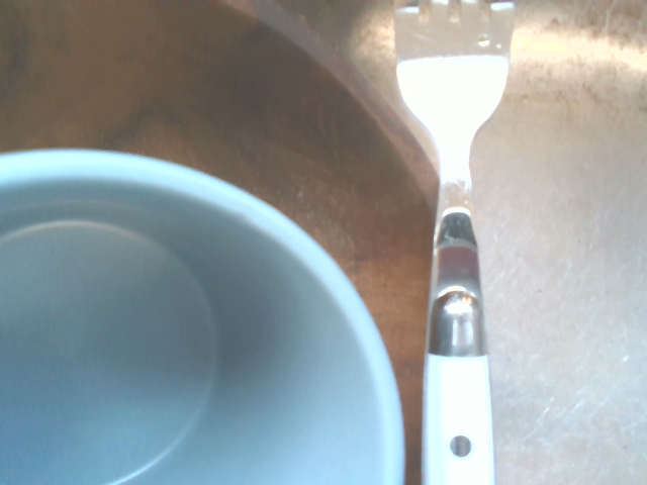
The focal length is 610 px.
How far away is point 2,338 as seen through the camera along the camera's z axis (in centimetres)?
13.5

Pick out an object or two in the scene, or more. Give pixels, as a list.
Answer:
- blue mug [152, 334]
- fork [455, 252]
- brown bowl [254, 100]
